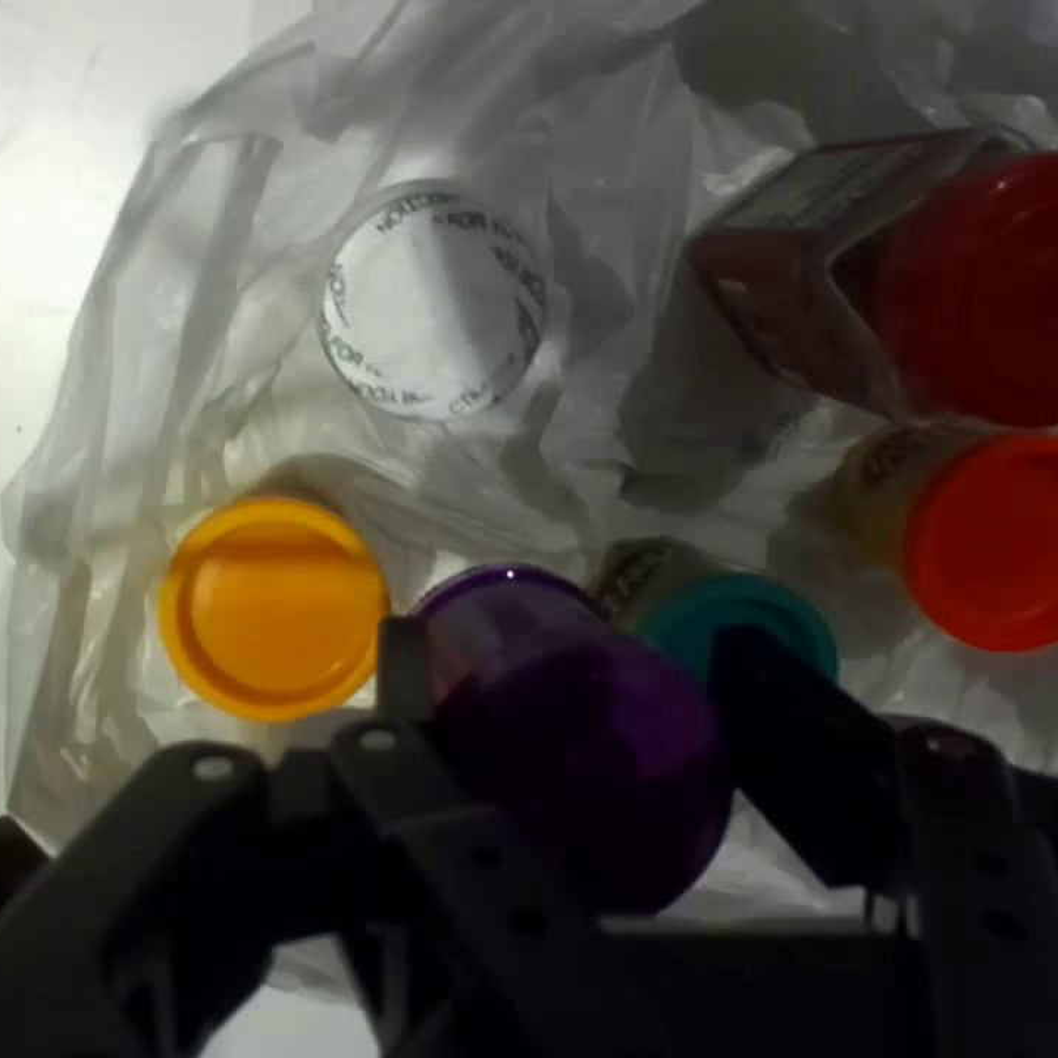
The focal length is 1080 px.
Operator: Jaw opening for the white-capped bottle at 435,300, in cm? Just the number.
Robot: 4.0
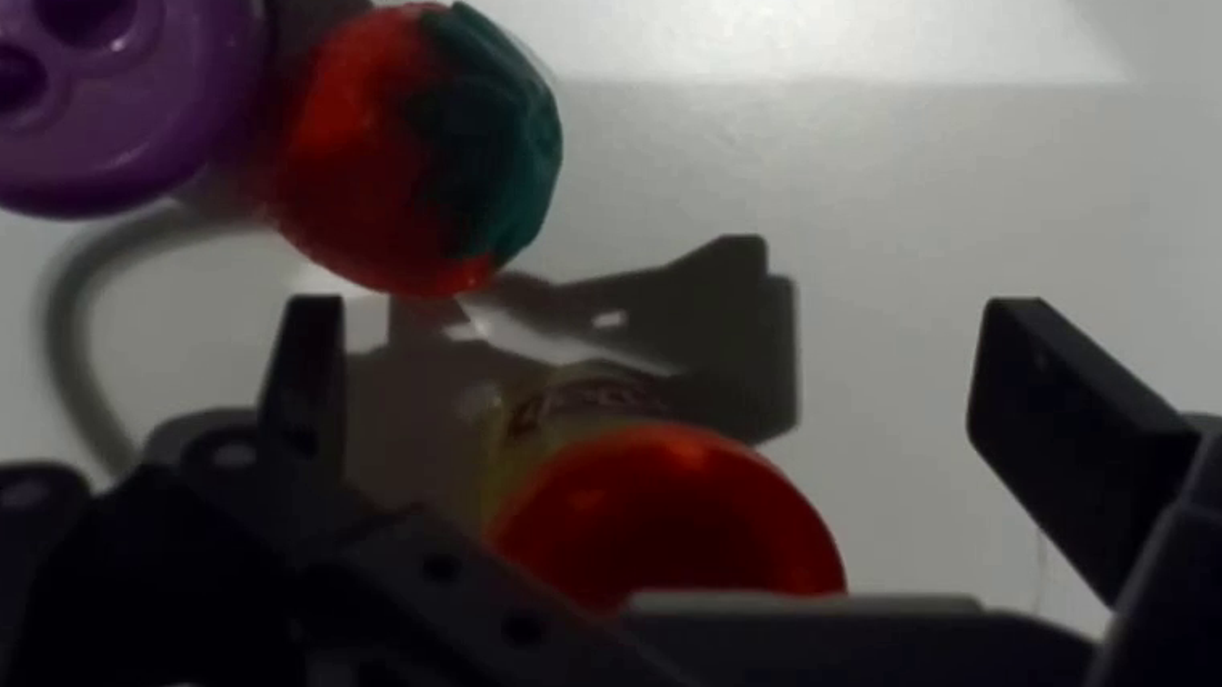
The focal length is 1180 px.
Operator: Jaw opening for the strawberry toy at 413,156, in cm? Just the number.
Robot: 3.9
